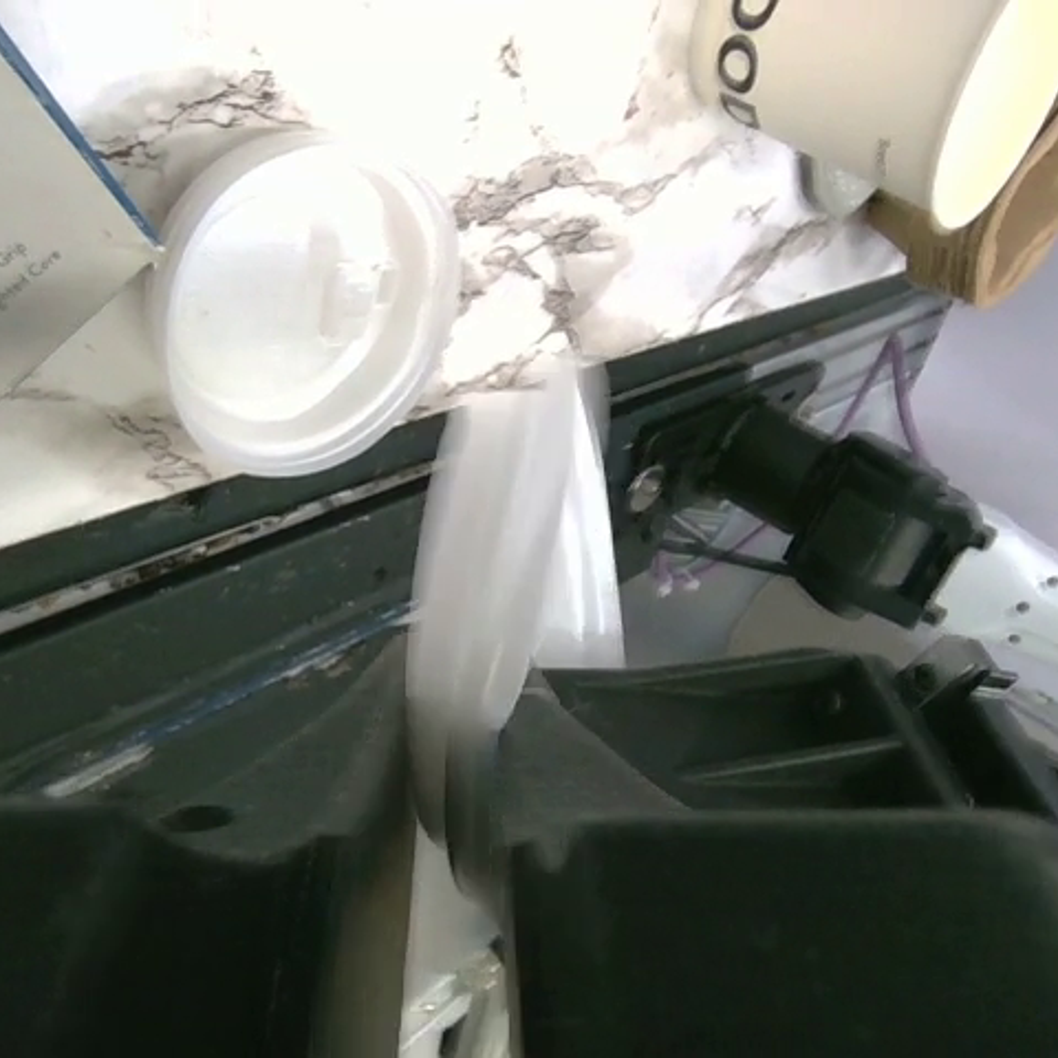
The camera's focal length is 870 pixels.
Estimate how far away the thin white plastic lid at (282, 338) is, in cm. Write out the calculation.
Physical size ≈ 8.9 cm
Opposite edges: (227, 462), (363, 156)
Size in pixels = √((363 − 227)² + (462 − 156)²) = 335 px
Depth = focal length × physical size / size in pixels = 870 × 8.9 / 335 = 23.1 cm
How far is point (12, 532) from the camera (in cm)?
23.3
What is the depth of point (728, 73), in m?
0.316
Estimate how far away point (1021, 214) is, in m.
0.490
